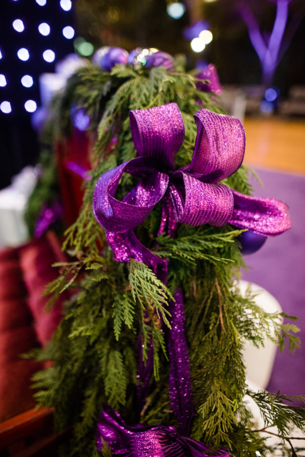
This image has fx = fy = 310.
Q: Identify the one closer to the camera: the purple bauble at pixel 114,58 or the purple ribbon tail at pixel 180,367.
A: Should be the purple ribbon tail.
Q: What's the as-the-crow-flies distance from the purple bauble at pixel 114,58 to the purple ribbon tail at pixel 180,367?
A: Estimated: 22 inches.
